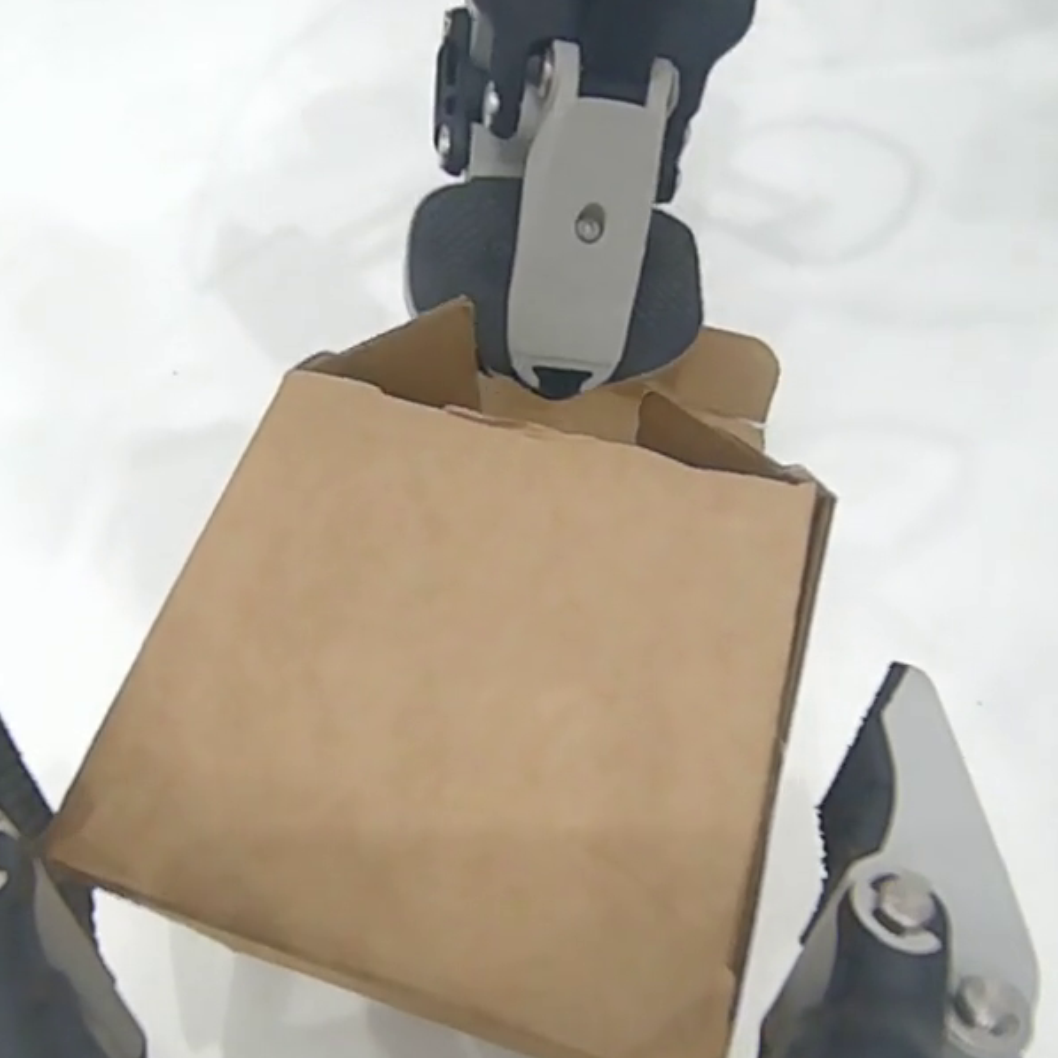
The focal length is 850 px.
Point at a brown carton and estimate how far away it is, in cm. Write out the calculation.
Pixel: (463, 746)
Opposite edges: (191, 558), (769, 814)
Size in the image = √((769 − 191)² + (814 − 558)²) = 632 px
Physical size ≈ 7.9 cm
Distance from the camera = focal length × physical size ÷ size in the image = 850 × 7.9 ÷ 632 = 10.6 cm
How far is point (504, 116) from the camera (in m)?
0.15
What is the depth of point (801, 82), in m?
0.29
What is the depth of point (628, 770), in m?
0.10
